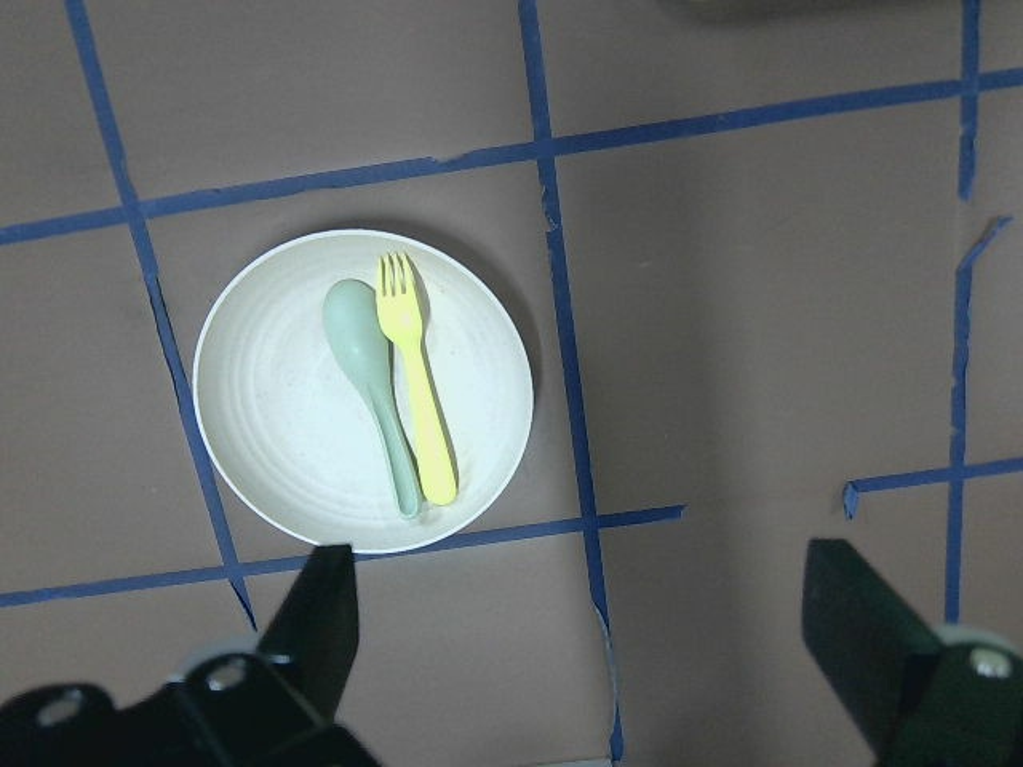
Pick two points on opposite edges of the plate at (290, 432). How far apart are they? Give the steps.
True span ~ 19.7 cm
Edges: (196, 360), (530, 420)
Apparent span = sqrt((530 - 196)**2 + (420 - 360)**2) = 339 px
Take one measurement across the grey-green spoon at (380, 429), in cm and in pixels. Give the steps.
True span ~ 15.0 cm
Edges: (341, 282), (404, 517)
Apparent span = sqrt((404 - 341)**2 + (517 - 282)**2) = 243 px
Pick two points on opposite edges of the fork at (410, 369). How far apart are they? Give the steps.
True span ~ 15.4 cm
Edges: (387, 255), (439, 503)
Apparent span = sqrt((439 - 387)**2 + (503 - 255)**2) = 253 px
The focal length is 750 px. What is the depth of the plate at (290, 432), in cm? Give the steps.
Depth = focal length * true span / apparent span = 750 * 19.7 / 339 = 43.6 cm
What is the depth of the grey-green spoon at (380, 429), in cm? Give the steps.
Depth = focal length * true span / apparent span = 750 * 15.0 / 243 = 46.3 cm
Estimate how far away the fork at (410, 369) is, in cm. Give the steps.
Depth = focal length * true span / apparent span = 750 * 15.4 / 253 = 45.7 cm
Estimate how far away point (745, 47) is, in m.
0.408
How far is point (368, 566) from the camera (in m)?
0.498
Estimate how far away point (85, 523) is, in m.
0.484
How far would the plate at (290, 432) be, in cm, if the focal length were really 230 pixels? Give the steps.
Depth = focal length * true span / apparent span = 230 * 19.7 / 339 = 13.4 cm
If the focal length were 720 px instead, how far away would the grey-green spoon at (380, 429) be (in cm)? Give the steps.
Depth = focal length * true span / apparent span = 720 * 15.0 / 243 = 44.4 cm
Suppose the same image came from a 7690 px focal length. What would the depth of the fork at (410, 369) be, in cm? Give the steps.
Depth = focal length * true span / apparent span = 7690 * 15.4 / 253 = 468.1 cm
